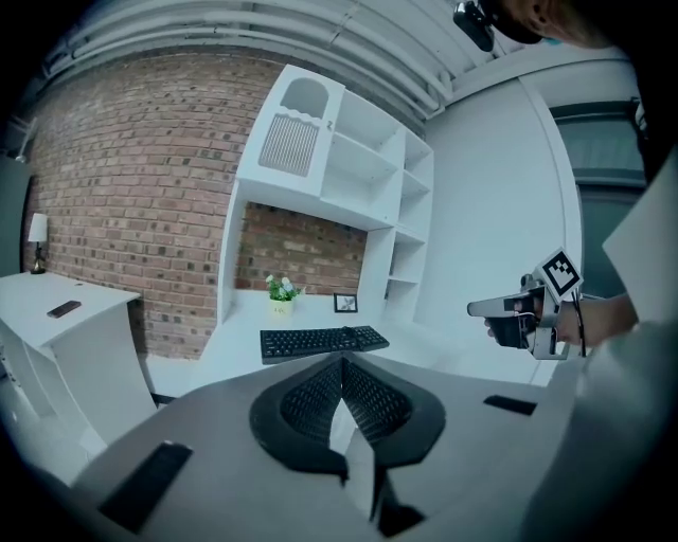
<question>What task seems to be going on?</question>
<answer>Possibly handling items at a desk with hand-held grippers</answer>
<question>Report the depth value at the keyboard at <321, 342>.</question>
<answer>18.4 in</answer>
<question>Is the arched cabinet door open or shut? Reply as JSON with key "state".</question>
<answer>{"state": "shut"}</answer>
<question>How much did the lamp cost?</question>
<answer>The photo can't show what the lamp cost.</answer>
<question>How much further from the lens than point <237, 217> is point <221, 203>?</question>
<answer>4.4 in</answer>
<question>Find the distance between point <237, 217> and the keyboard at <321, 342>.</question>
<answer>21.5 in</answer>
